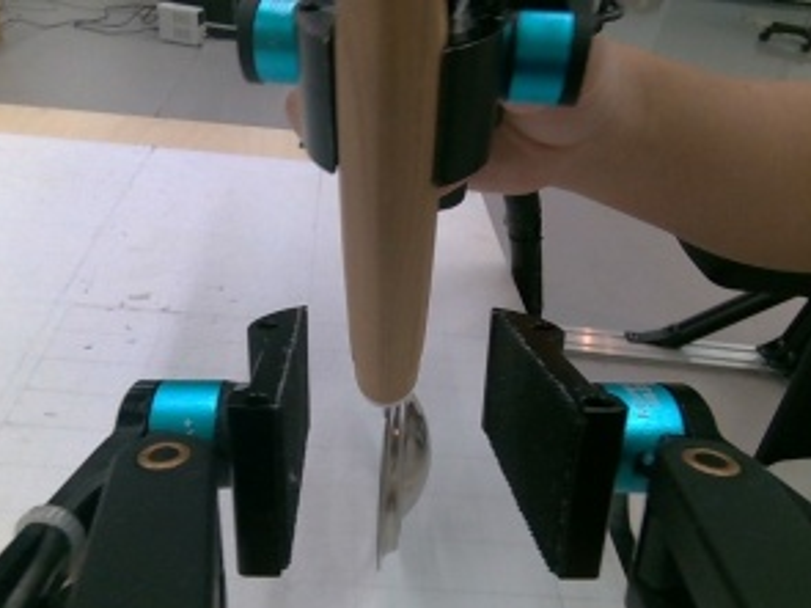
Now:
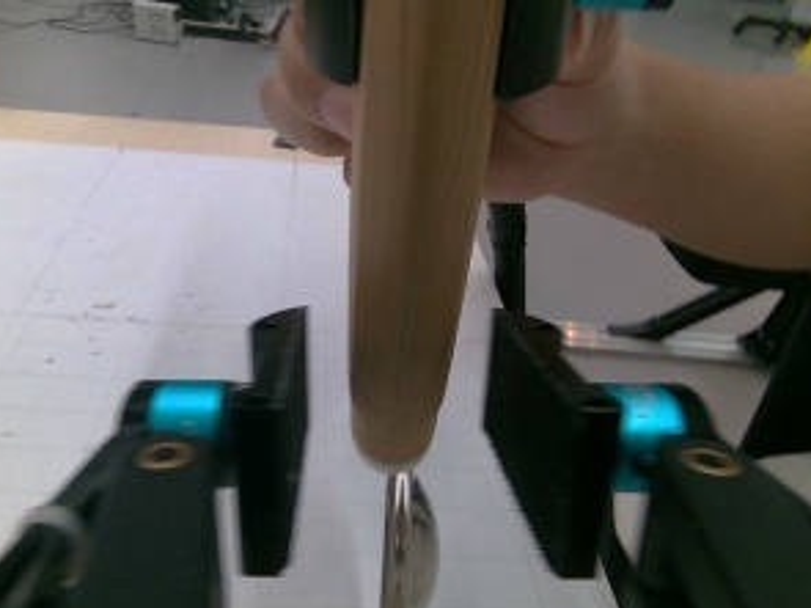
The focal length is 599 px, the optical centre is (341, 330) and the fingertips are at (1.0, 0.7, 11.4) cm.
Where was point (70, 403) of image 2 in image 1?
[108, 387]
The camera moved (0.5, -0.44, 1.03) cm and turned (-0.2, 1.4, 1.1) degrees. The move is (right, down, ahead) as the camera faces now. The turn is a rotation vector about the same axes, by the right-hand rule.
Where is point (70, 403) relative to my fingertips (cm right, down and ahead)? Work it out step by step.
In image 1: (108, 387)
Lens distortion: small
With the camera's turn undone = (108, 387) rotated by (0.2, -1.4, -1.1) degrees = (92, 390)
Shift in x = 92 - 70 = 22 px
Pixels from centre = 92 - 341 = -249 px
Depth = (focal length × move right - pixels from centre × move ahead) / shift = (599 × 0.5 - (-249) × 1.03) / 22 = (299.5 - (-256.47)) / 22 = 555.97 / 22 = 25.3 cm
Right of the camera = (x - centre x) × depth / focal length = (70 - 341) × 25.3 / 599 = -11.4 cm
Down from the camera = (y - centre y) × depth / focal length = (403 - 330) × 25.3 / 599 = 3.1 cm
From the fingertips = (right, down, depth) - fingertips = (-11.4, 3.1, 25.3) - (1.0, 0.7, 11.4) = (-12.4, 2.4, 13.9) cm
Would closing now pinch that exact spot? no
